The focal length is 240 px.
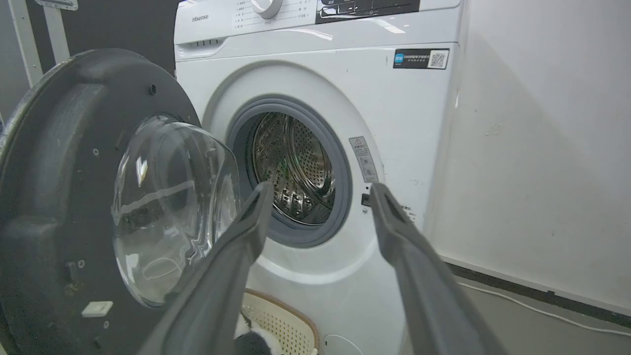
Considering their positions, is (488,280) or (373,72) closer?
(373,72)

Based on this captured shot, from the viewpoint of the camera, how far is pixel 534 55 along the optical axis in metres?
0.624

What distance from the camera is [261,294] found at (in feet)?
2.089

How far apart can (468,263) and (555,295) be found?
0.265 meters

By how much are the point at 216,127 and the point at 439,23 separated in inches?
19.62

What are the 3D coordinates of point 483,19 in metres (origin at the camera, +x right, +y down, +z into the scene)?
(0.482, -0.439, 0.664)

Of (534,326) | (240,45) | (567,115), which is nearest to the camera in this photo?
(240,45)

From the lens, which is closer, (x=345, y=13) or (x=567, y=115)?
(x=345, y=13)

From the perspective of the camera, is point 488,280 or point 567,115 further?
point 488,280

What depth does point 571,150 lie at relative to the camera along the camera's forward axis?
0.636 metres

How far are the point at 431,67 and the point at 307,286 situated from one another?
0.488 metres

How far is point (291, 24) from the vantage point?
40.4 centimetres

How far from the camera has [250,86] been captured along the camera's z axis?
0.497 metres

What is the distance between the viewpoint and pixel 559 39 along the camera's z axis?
58.8 cm

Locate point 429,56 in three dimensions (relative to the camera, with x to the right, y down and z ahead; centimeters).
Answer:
(14.8, -14.9, 30.4)

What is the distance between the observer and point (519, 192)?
2.381 feet

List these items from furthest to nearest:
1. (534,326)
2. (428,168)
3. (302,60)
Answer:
(534,326), (302,60), (428,168)

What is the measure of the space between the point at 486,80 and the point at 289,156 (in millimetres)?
632

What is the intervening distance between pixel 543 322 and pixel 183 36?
1289mm

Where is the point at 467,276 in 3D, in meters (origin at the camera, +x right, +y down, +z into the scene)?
(0.566, 0.377, 0.873)

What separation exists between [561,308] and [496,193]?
17.34 inches

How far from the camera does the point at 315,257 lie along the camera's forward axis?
1.748 ft

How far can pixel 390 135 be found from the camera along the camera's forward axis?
0.356 meters
